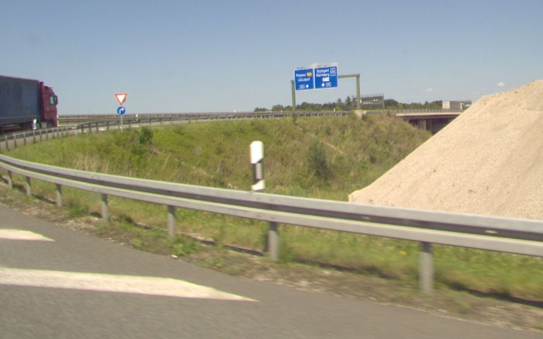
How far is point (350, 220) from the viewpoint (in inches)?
1263

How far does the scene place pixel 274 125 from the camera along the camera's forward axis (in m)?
73.4

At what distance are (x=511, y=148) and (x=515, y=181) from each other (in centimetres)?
333

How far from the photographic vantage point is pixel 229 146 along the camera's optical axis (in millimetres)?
58178

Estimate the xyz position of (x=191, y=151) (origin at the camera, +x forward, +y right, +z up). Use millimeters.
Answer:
(49343, -6908, 1565)

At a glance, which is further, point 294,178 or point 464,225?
point 294,178

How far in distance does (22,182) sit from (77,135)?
2773 cm

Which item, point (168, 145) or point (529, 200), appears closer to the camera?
point (529, 200)

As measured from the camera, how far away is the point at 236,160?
52.4 meters

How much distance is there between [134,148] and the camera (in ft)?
121

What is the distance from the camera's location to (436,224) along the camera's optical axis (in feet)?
89.6

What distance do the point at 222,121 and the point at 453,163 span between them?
131 feet

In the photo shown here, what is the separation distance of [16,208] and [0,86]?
98.3ft

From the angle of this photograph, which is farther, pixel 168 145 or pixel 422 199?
pixel 168 145

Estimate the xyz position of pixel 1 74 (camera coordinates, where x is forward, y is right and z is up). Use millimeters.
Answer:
(37618, -17201, 6058)

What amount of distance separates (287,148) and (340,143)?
13259 mm

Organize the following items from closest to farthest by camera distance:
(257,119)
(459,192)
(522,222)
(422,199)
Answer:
(522,222), (459,192), (422,199), (257,119)

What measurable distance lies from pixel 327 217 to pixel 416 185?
19.6 ft

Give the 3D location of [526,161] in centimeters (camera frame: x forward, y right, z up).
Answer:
(2659, 1349, 35)

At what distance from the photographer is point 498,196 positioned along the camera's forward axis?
84.7 ft

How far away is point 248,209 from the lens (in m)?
6.56

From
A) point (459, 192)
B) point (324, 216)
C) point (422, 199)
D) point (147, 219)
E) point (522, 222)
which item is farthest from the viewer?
point (324, 216)

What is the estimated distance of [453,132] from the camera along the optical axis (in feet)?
119
